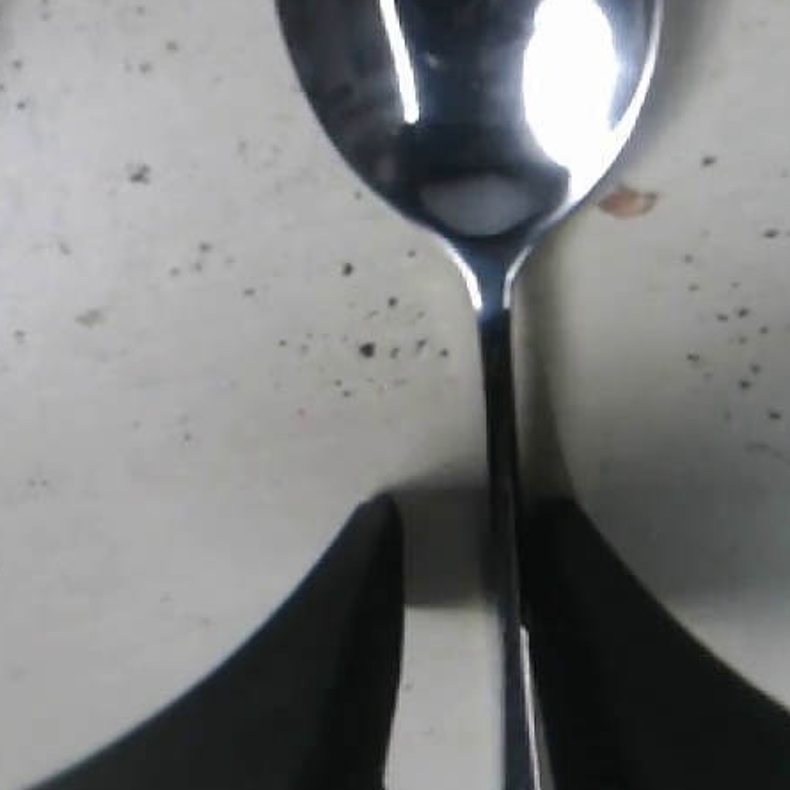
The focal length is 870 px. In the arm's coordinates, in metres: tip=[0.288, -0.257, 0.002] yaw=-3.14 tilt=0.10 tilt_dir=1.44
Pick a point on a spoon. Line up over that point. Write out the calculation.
Spoon: pixel (476, 79)
Spot straight below the gripper: (467, 548)
Offset right in the image ≈ 0.000 m
Offset up in the image ≈ 0.065 m
Image right, in the arm's axes = (cos(yaw), sin(yaw)) = (cos(-3.14), sin(-3.14)) = (-1.000, -0.002)
Image up, in the arm's axes = (-sin(yaw), cos(yaw)) = (0.002, -1.000)
Move = offset right × image right + offset up × image up = 0.000 × (-1.000, -0.002) + 0.065 × (0.002, -1.000) = (0.000, -0.065) m
New position = tip + move = (0.288, -0.257) + (0.000, -0.065) = (0.288, -0.322) m
Length of the move = √(0.000² + (-0.065)²) = 0.065 m
Already lined up (within 0.02 m)? 0.065 ≥ 0.02, so no
